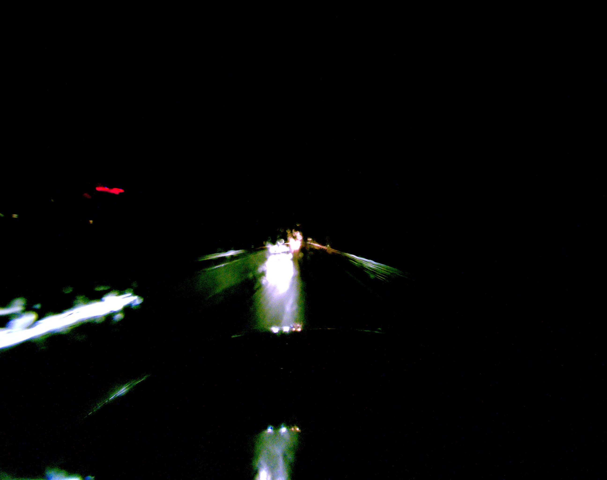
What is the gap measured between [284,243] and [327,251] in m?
5.08

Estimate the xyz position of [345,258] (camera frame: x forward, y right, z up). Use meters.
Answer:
(14.96, 2.50, -1.30)

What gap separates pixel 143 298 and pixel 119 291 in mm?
376

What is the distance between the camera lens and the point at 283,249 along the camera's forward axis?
2673cm

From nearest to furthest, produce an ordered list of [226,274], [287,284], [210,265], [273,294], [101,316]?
[101,316] < [210,265] < [273,294] < [226,274] < [287,284]

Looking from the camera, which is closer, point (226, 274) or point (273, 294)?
point (273, 294)

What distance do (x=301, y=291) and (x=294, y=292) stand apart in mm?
252

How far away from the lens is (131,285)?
377 centimetres

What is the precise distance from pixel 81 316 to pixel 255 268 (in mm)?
9504

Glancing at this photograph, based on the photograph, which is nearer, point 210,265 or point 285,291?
point 210,265

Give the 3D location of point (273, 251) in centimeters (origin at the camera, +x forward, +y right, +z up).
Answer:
(2655, -402, -148)

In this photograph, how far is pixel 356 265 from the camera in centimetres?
1219

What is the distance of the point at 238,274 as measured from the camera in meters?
10.7

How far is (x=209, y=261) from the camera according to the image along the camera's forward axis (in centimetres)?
637

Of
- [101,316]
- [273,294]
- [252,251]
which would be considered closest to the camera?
[101,316]

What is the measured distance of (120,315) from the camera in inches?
134

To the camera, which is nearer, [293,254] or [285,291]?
[285,291]

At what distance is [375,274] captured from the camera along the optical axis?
8.67 m

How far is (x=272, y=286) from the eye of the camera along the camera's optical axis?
745 centimetres

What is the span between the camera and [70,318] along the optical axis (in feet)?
10.8

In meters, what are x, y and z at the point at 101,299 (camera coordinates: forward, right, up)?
(3.44, -3.13, -0.91)

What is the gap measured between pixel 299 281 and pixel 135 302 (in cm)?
552

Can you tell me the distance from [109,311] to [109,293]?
0.28 m
